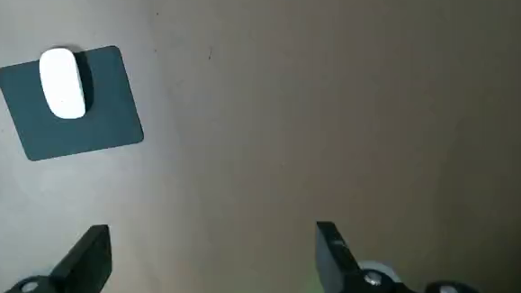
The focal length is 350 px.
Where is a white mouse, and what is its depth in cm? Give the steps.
Pixel: (60, 81)
Opposite edges: (53, 48), (69, 118)
Size in the image = sqrt((69 - 53)^2 + (118 - 48)^2) = 72 px
True size: about 11.0 cm
Depth = focal length * true size / size in the image = 350 * 11.0 / 72 = 53.5 cm
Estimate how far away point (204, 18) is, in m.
0.529
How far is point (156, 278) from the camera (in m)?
0.656
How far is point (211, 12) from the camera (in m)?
0.526
